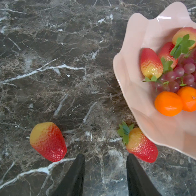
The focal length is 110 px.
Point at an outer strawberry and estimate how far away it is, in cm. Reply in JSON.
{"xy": [48, 141], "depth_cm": 15.8}
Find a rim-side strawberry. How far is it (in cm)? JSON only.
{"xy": [140, 145], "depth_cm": 16.6}
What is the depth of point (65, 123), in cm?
19.4
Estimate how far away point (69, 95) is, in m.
0.208
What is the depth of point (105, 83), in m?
0.221
